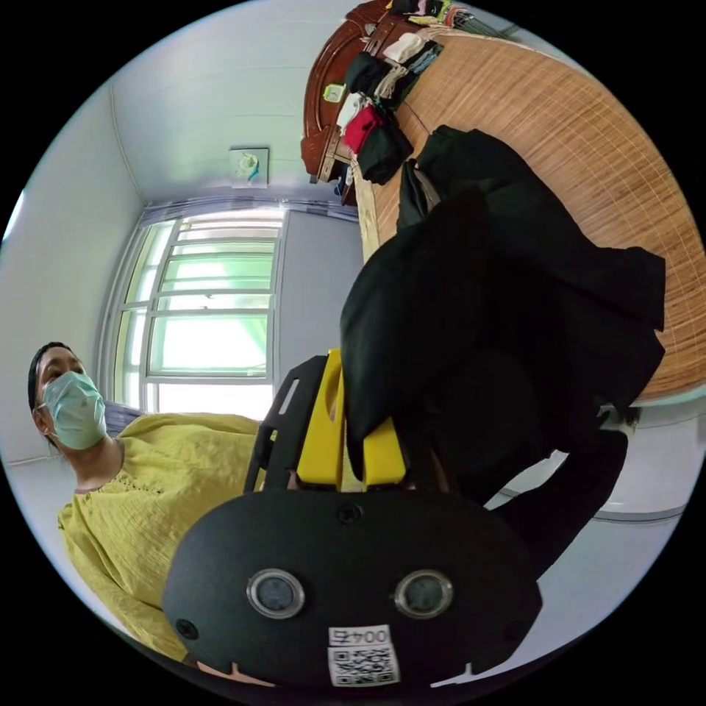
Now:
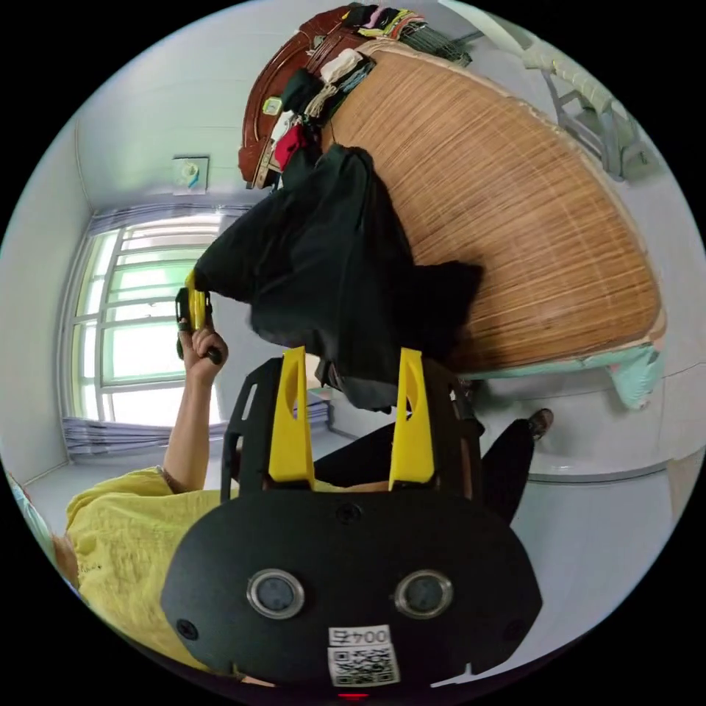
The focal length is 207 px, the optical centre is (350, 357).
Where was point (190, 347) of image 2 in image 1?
moved
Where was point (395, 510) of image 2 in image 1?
on the gripper
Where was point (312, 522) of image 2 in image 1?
on the gripper
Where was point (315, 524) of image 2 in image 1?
on the gripper
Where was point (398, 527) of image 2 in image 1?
on the gripper
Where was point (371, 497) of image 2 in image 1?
on the gripper
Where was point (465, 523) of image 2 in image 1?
on the gripper
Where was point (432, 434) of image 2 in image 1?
on the gripper
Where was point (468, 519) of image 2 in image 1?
on the gripper
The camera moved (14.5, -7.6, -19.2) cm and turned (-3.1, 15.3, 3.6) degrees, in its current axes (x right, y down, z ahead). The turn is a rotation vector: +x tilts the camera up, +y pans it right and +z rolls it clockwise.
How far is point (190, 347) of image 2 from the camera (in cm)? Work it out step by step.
In image 1: it moved, so can't triangulate
Estimated depth ≈ 27.8 cm
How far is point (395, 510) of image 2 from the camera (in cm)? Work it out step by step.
In image 1: it moves with the camera, so can't triangulate
Estimated depth ≈ 4.5 cm
